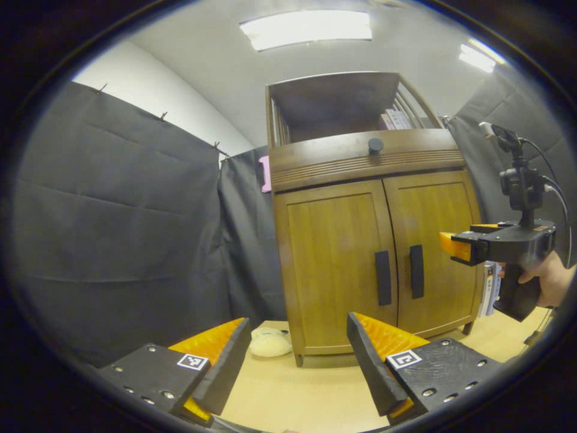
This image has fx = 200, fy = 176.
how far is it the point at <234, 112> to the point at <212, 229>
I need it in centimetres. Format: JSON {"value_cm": 183.6}
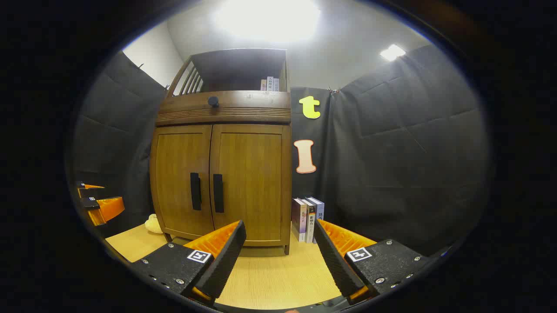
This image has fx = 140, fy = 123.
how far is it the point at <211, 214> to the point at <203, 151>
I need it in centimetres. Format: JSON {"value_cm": 25.2}
